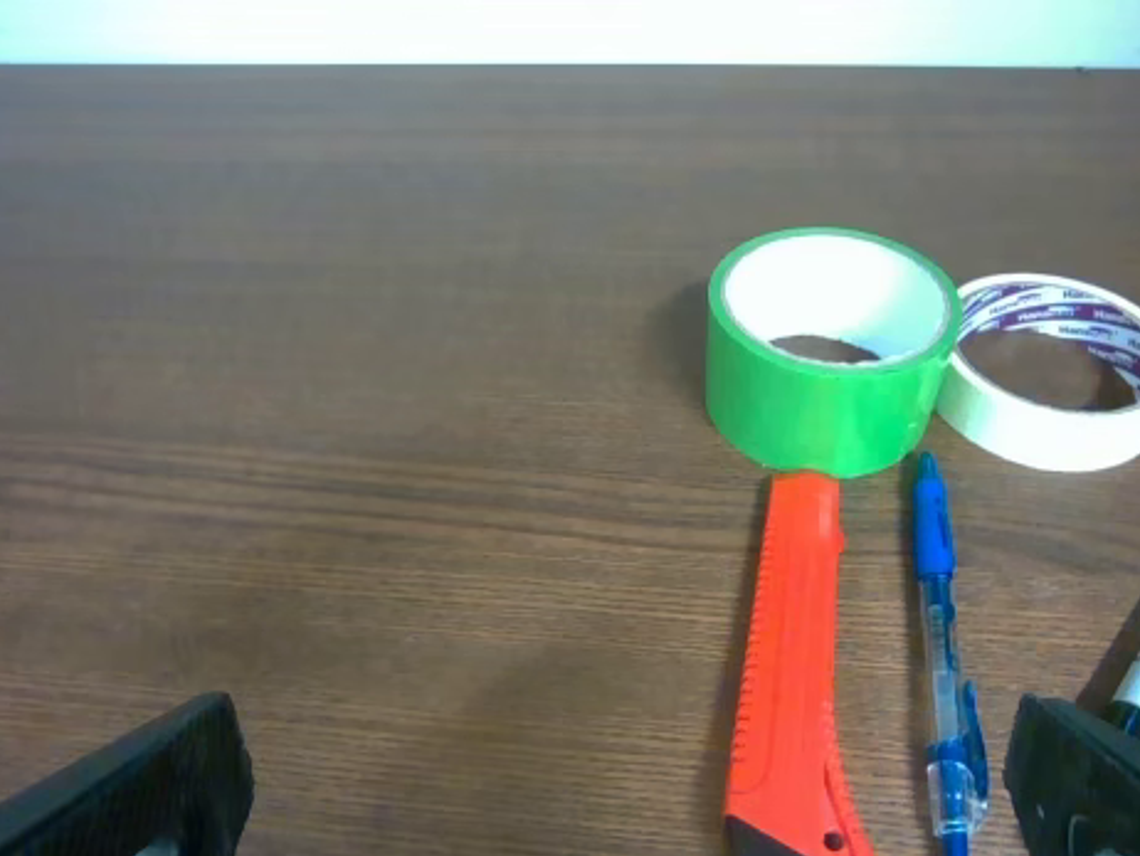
Prompt: Reading the photo left to right like a line of English text, do you come to the green tape roll after or before the photo's centre?
Response: after

Prompt: Which way should I slide the picture under the crop box to centre the green tape roll, left or right?
Response: left

